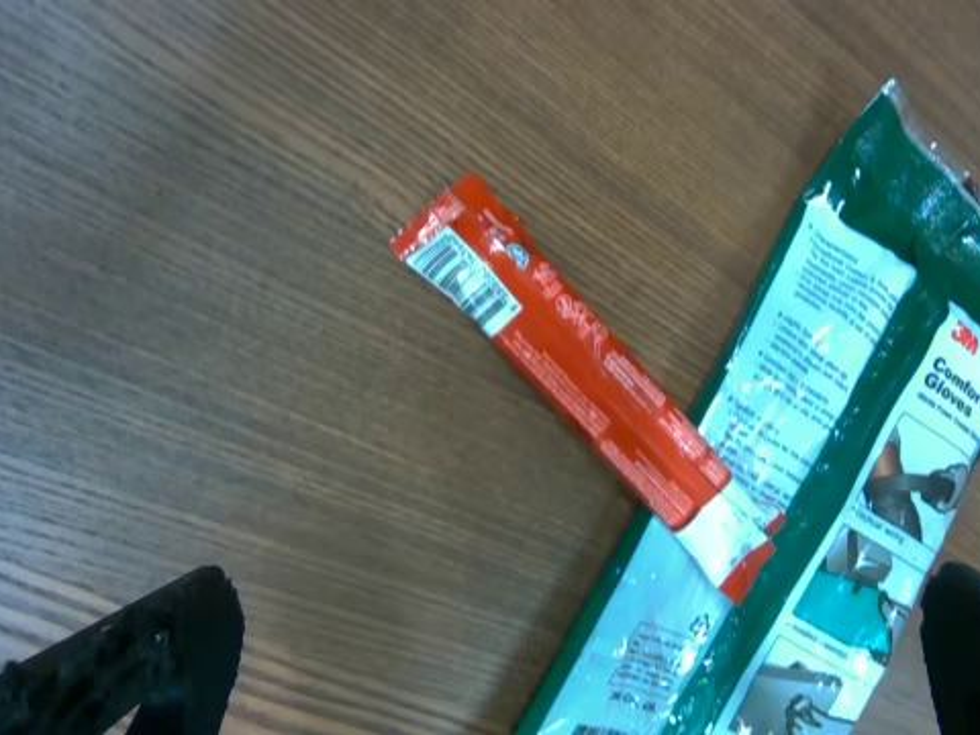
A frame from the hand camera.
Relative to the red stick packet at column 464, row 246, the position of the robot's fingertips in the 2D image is lower.
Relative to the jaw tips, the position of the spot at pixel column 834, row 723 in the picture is lower.
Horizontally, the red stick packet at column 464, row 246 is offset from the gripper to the left.
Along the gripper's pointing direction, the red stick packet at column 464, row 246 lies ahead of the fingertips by 11.8 cm.
